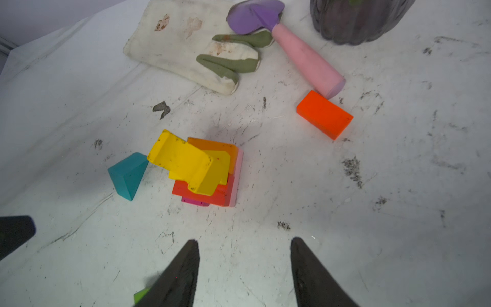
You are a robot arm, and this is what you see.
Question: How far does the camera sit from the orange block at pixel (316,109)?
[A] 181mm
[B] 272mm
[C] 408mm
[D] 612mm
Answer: [A] 181mm

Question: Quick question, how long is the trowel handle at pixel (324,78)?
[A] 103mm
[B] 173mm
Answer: [A] 103mm

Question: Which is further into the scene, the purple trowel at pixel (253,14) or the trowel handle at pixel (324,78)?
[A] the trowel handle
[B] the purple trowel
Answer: [B] the purple trowel

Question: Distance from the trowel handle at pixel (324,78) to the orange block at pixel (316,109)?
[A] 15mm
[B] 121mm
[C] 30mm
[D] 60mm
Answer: [C] 30mm

